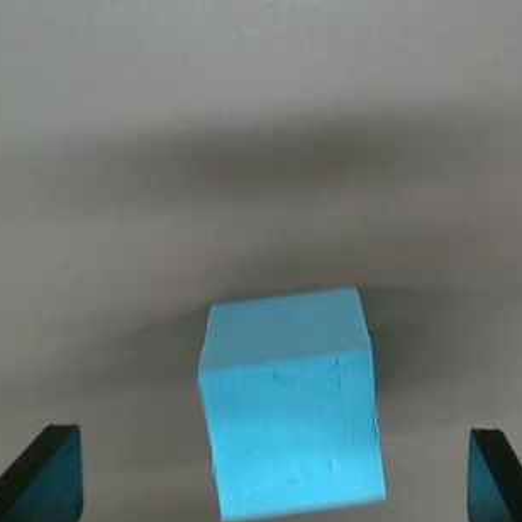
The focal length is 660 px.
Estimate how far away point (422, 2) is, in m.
0.25
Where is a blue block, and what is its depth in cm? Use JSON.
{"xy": [285, 358], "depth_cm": 22.3}
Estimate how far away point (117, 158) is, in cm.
25.6
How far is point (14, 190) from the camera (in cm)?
25.6
